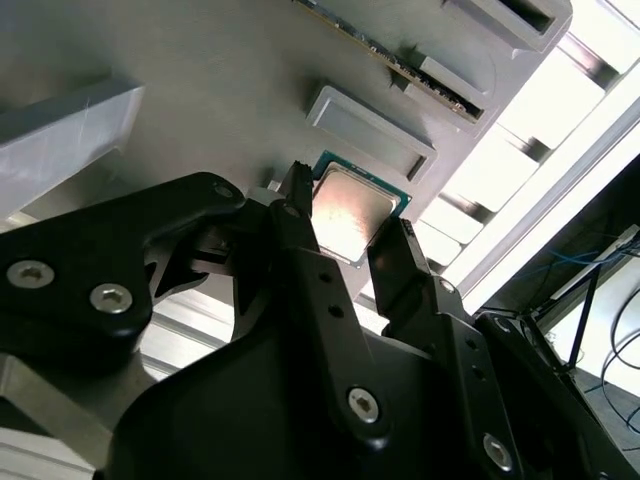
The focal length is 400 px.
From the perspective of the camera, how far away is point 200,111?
17.6 centimetres

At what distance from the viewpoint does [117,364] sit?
0.06 m

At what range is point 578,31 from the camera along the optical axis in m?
0.16

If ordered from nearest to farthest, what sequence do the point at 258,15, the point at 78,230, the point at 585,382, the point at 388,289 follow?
the point at 78,230 → the point at 388,289 → the point at 258,15 → the point at 585,382

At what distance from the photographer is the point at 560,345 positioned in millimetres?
1191

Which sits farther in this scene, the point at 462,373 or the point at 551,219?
the point at 551,219

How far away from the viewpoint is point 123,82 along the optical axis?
16.8 centimetres

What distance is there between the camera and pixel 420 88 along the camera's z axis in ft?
0.48

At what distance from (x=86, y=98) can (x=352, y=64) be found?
0.10 m

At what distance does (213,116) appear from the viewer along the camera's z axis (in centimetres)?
17.7

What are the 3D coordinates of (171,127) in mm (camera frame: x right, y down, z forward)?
(-67, -50, 180)

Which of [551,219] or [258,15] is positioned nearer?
[258,15]

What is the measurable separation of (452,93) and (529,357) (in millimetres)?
98

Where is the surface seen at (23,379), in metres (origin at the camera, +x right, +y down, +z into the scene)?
(-0.045, 0.022, 0.060)

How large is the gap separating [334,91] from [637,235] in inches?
39.89

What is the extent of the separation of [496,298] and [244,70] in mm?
1313

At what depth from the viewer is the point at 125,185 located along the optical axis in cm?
19.4

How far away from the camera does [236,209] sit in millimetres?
106

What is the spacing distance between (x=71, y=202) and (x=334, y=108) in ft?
0.47

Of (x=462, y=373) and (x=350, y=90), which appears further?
(x=350, y=90)

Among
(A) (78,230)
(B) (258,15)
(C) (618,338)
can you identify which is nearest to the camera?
(A) (78,230)

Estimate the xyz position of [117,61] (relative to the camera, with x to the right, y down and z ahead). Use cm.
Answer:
(-8.6, -7.5, 16.6)

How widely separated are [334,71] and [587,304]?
3.684 ft
